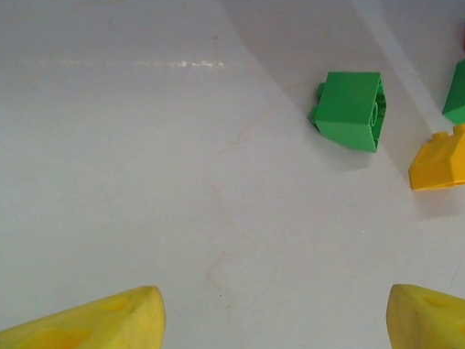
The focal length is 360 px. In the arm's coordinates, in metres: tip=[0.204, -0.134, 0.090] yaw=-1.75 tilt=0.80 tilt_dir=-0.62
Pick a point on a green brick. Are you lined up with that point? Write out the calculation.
Green brick: pixel (350, 110)
Where the gripper would land if lowered straight down: (207, 287)
Gap right in the picture ≈ 0.063 m
Gap up in the picture ≈ 0.085 m
Picture right, in the arm's axes = (cos(yaw), sin(yaw)) = (cos(-1.75), sin(-1.75)) = (-0.178, -0.984)
Picture up, in the arm's axes = (-sin(yaw), cos(yaw)) = (0.984, -0.178)
Move = gap right × picture right + gap up × picture up = 0.063 × (-0.178, -0.984) + 0.085 × (0.984, -0.178) = (0.072, -0.077) m
New position = tip + move = (0.204, -0.134) + (0.072, -0.077) = (0.276, -0.211) m
Length of the move = √(0.072² + (-0.077)²) = 0.105 m
Lined up (within 0.02 m)? 0.105 ≥ 0.02, so no
